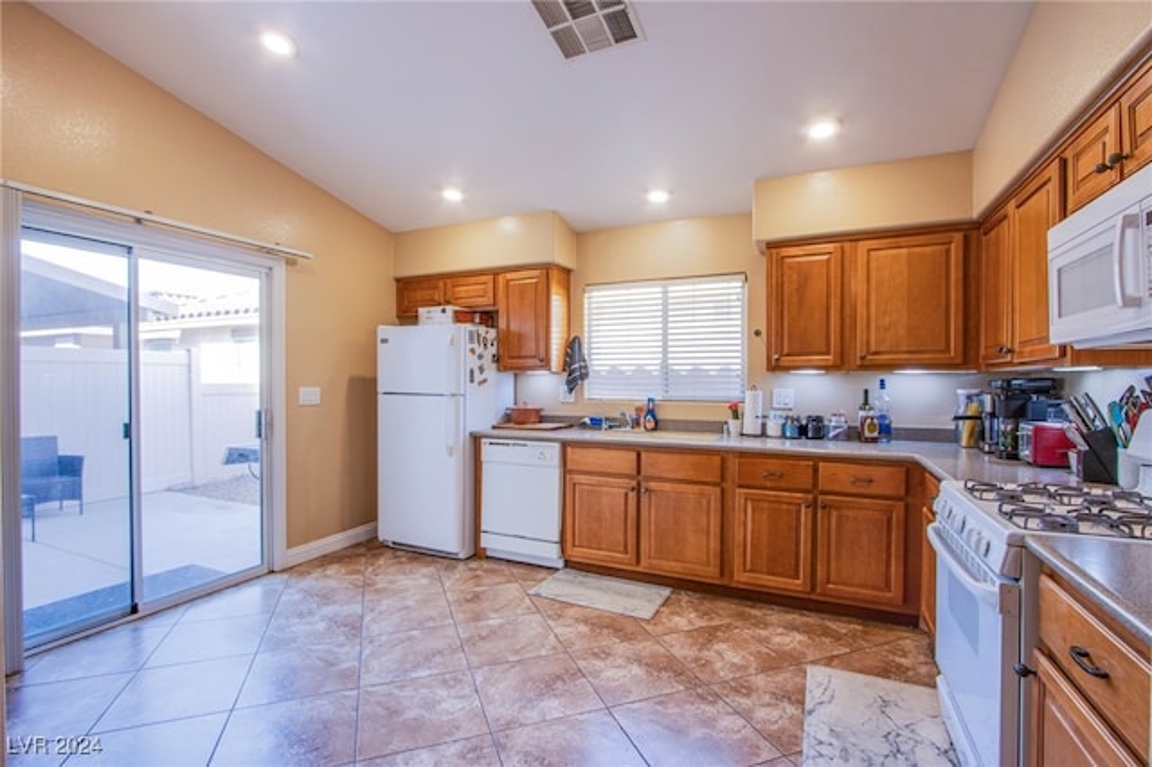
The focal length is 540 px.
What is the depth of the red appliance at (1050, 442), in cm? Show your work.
Edge pixels: (1018, 445), (1075, 445)
Real size ≈ 23.8 cm
Size in the image = 1075 - 1018 = 57 px
Distance = focal length × real size / size in the image = 540 × 23.8 / 57 = 225.5 cm
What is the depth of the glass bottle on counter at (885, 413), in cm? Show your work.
Edge pixels: (881, 378), (886, 442)
Real size ≈ 38.9 cm
Size in the image = √((886 - 881)² + (442 - 378)²) = 64 px
Distance = focal length × real size / size in the image = 540 × 38.9 / 64 = 328.2 cm
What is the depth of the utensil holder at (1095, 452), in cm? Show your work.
Edge pixels: (1102, 428), (1102, 484)
Real size ≈ 20.6 cm
Size in the image = 484 - 428 = 56 px
Distance = focal length × real size / size in the image = 540 × 20.6 / 56 = 198.6 cm
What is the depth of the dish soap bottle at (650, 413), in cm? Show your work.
Edge pixels: (650, 396), (650, 431)
Real size ≈ 24.9 cm
Size in the image = 431 - 396 = 35 px
Distance = focal length × real size / size in the image = 540 × 24.9 / 35 = 384.2 cm
